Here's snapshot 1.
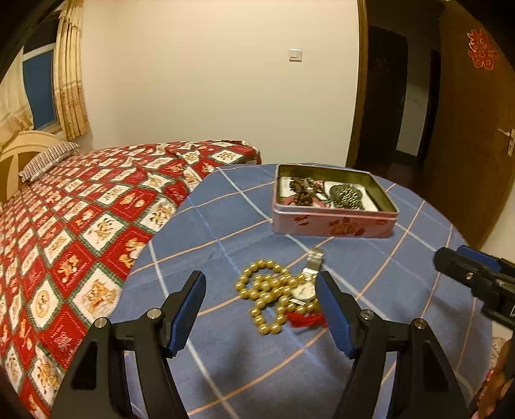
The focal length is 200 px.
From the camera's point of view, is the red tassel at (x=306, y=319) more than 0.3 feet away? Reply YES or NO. YES
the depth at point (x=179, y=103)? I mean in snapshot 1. approximately 5 feet
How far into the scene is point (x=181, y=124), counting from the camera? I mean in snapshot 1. approximately 5 feet
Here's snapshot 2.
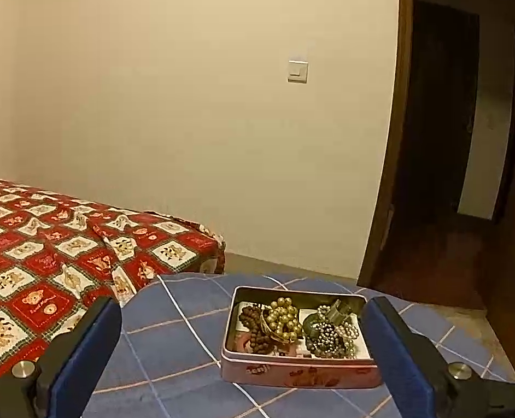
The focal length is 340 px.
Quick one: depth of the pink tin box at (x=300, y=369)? approximately 1 foot
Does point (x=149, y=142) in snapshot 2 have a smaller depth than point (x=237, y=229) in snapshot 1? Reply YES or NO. NO
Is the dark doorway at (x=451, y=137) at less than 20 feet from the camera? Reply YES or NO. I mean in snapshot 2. YES
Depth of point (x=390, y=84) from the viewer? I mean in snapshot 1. approximately 6 feet
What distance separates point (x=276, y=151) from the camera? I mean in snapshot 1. approximately 5 feet
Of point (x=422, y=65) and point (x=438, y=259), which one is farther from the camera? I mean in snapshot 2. point (x=422, y=65)
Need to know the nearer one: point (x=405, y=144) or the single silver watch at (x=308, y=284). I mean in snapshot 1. the single silver watch at (x=308, y=284)
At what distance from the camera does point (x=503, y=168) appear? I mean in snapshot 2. approximately 9 feet
